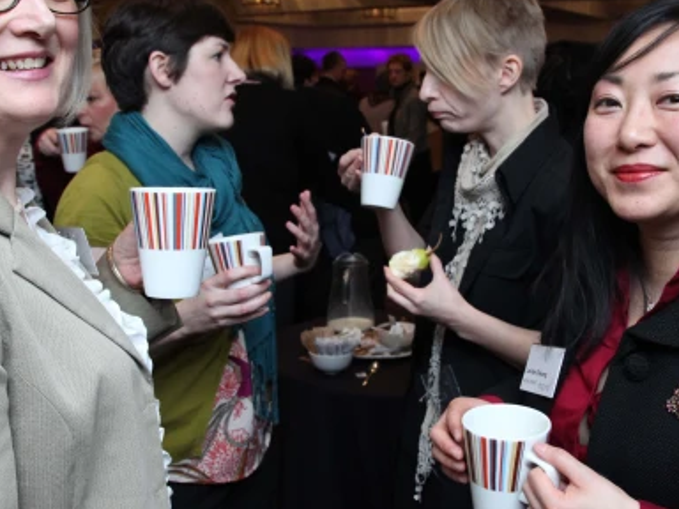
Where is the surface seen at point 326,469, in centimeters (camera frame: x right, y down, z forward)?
(-4, 71, 287)

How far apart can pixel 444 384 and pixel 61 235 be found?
2.96ft

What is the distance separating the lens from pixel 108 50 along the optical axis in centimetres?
197

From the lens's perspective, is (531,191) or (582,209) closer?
(582,209)

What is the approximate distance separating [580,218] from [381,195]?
2.31ft

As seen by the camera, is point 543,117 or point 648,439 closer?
point 648,439

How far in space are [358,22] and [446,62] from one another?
20.9 m

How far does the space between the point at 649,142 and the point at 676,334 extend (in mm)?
254

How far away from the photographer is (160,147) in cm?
191

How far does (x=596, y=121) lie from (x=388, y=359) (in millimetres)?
1847

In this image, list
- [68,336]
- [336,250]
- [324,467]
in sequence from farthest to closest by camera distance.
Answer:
[336,250], [324,467], [68,336]

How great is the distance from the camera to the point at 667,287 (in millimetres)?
1196

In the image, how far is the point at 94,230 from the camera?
181cm

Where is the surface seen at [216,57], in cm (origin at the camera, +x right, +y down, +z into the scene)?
(-28, -45, 196)

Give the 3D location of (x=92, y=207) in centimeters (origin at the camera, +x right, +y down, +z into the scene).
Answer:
(-52, -10, 183)

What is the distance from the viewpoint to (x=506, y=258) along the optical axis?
180cm

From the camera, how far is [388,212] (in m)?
2.17

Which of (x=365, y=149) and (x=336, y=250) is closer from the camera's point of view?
(x=365, y=149)

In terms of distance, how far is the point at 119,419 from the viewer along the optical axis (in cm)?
96

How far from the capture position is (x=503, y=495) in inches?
45.2

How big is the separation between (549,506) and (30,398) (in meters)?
0.61

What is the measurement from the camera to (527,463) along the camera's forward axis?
1.11 metres

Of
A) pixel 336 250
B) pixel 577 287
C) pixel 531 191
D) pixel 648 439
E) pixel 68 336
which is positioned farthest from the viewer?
pixel 336 250
